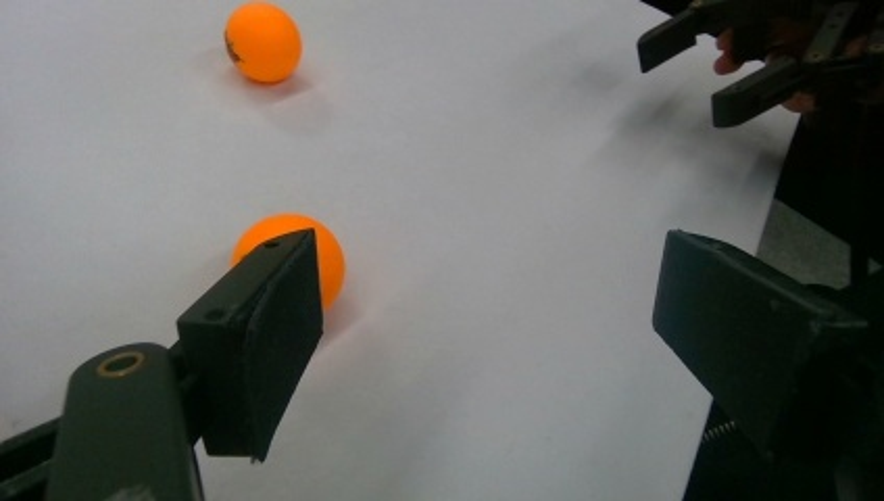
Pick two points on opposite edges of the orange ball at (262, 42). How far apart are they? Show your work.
Real size ≈ 3.8 cm
Edges: (226, 42), (301, 42)
Apparent size = 301 − 226 = 75 px
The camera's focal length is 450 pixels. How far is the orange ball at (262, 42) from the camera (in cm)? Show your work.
Distance from the camera = focal length × real size / apparent size = 450 × 3.8 / 75 = 22.8 cm
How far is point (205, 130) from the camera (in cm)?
22.7
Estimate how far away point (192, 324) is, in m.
0.064
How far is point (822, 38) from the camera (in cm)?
22.9
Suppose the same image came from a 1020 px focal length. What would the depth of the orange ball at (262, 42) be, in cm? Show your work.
Distance from the camera = focal length × real size / apparent size = 1020 × 3.8 / 75 = 51.7 cm
